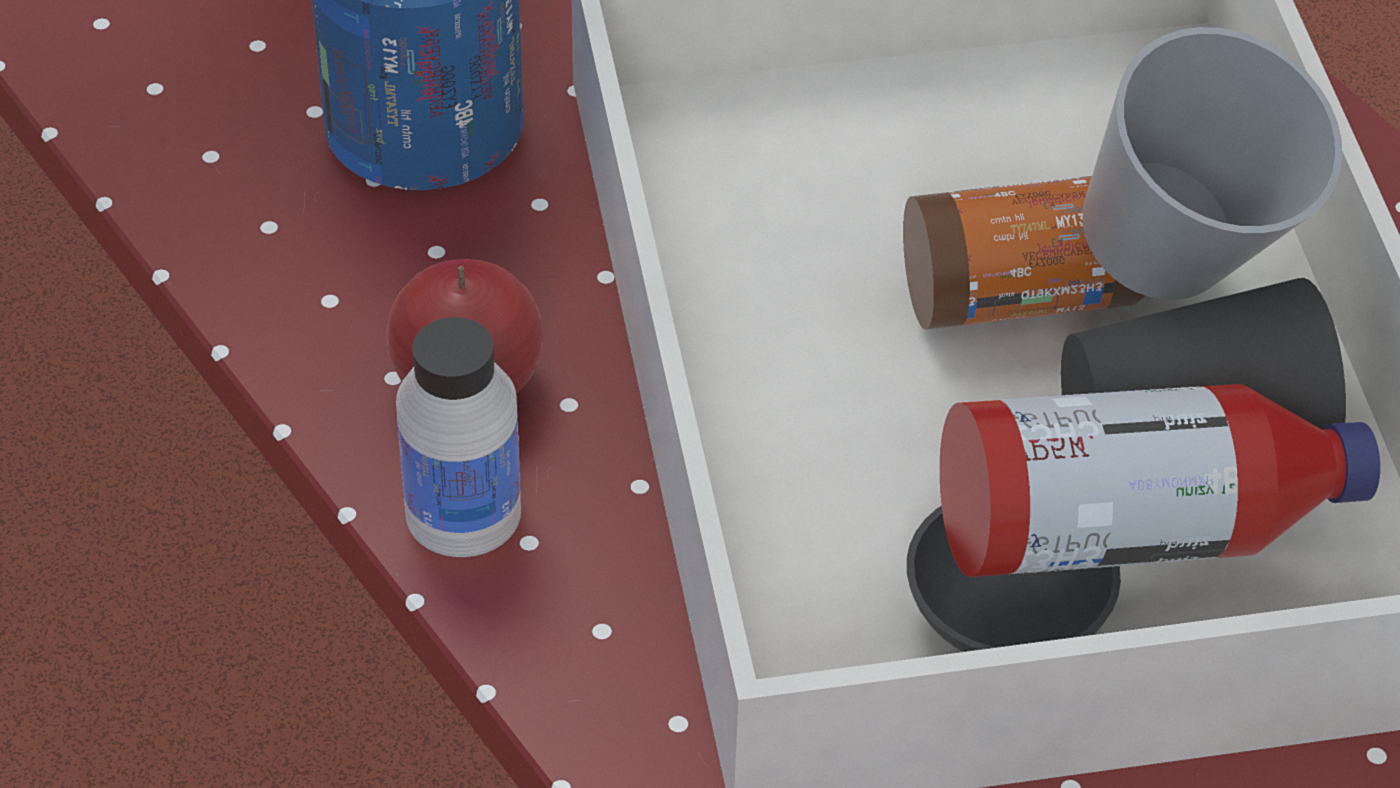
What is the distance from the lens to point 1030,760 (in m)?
1.129

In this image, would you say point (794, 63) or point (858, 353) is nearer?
point (858, 353)

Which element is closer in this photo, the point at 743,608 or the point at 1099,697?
the point at 1099,697

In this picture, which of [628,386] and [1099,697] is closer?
[1099,697]

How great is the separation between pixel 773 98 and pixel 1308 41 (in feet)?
0.777

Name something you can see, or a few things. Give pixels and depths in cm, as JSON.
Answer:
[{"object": "cup", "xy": [1209, 156], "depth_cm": 125.5}]

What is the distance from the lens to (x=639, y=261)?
1210 millimetres

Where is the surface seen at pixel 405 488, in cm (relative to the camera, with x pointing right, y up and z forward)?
(-11.4, -3.7, 119.4)

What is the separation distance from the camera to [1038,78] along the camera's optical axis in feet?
4.557

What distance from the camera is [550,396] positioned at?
1261 mm

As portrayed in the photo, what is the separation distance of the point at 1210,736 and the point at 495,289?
1.077 feet

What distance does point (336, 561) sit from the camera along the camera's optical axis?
2.054 meters

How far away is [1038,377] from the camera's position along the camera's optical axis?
1.268 metres

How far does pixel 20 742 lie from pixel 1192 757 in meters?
1.016

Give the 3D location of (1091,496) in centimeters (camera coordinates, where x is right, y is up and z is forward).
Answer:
(14.1, -3.7, 111.3)

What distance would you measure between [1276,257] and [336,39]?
1.339 feet

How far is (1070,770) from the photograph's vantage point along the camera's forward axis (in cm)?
113.9

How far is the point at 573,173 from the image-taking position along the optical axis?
1347mm
